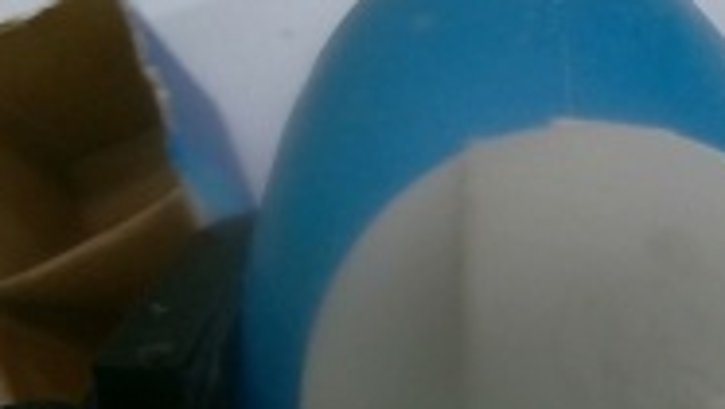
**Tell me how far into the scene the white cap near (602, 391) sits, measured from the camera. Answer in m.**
0.057 m.

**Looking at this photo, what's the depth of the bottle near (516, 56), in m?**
Around 0.078 m.

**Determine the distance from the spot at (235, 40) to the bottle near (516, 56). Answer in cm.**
That's roughly 46.7 cm.

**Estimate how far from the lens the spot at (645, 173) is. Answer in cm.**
It's about 6.7 cm away.

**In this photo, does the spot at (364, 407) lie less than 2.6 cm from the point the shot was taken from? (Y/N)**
N

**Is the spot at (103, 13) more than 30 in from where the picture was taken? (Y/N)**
N

